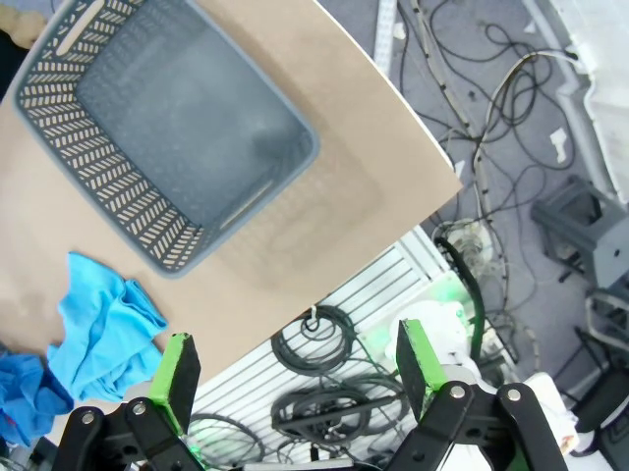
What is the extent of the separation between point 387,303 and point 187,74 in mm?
540

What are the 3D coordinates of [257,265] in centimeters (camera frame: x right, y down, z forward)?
(-7.9, 2.8, 49.4)

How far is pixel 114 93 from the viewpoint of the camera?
1.278 feet

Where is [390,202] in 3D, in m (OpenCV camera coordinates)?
(0.099, -0.056, 0.459)

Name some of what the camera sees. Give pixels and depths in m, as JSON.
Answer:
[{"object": "floor", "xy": [461, 67], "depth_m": 1.149}]

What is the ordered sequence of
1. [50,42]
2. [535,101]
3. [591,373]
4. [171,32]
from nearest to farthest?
1. [50,42]
2. [171,32]
3. [535,101]
4. [591,373]

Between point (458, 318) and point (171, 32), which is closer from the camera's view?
point (171, 32)

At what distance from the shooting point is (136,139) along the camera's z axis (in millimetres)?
416

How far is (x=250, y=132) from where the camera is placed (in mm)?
419

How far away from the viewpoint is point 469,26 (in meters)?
1.08

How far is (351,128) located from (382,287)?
0.35 metres

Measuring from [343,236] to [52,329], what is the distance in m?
0.58

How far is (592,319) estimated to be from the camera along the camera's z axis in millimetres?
1621

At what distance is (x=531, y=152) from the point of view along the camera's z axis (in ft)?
4.21

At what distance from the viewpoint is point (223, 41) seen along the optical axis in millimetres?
370

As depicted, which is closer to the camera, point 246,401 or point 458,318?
point 458,318

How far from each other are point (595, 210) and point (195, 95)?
1.76 metres

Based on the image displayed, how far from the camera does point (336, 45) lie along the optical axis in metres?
0.38
